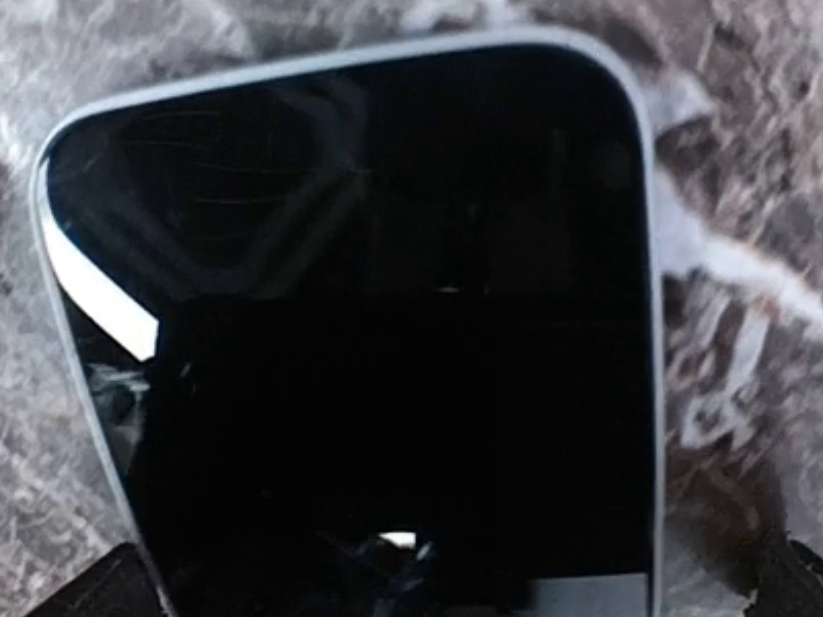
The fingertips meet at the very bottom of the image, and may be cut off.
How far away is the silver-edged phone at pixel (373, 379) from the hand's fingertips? The Euclidean distance from the gripper fingertips to the silver-edged phone at pixel (373, 379) is 3.8 cm.
